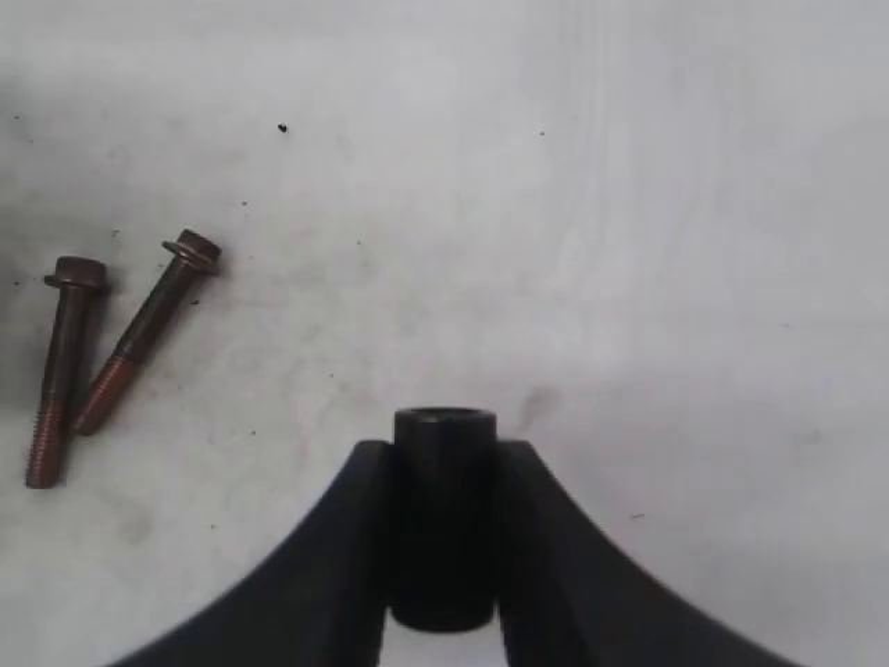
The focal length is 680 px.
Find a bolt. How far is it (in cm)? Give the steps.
Location: (196, 257)
Opposite edges: (88, 394), (204, 238)
Size in the image = √((204 - 88)² + (394 - 238)²) = 194 px
Physical size ≈ 6.3 cm
Depth = focal length · physical size / size in the image = 680 · 6.3 / 194 = 22.1 cm
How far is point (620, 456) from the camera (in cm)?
23.7
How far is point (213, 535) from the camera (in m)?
0.221
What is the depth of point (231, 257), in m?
0.246
